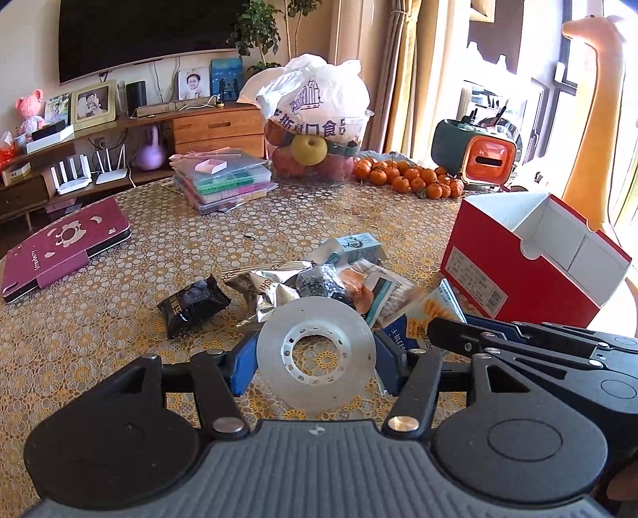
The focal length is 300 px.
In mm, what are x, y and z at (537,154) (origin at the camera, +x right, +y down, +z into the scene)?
(2062, -1025, 2069)

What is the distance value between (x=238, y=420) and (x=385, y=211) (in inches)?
19.12

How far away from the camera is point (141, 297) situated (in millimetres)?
304

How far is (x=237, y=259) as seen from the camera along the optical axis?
373 mm

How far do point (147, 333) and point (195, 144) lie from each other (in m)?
1.420

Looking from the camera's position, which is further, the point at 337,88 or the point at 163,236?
the point at 337,88

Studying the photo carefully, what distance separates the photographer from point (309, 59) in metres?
0.458

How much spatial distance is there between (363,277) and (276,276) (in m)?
0.096

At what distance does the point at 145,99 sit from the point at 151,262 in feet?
5.296

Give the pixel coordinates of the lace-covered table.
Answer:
[120,319]

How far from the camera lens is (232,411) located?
63mm

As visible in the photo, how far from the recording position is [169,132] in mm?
1331

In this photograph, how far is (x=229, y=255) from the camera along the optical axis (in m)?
0.378

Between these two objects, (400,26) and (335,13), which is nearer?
(400,26)

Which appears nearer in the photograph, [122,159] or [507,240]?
[507,240]

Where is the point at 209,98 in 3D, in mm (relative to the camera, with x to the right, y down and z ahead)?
(-601, -941, 1418)

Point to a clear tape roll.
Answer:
[316,353]

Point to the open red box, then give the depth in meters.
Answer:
[530, 259], 0.243 meters

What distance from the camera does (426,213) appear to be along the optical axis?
20.19 inches

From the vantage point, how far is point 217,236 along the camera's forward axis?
16.10 inches
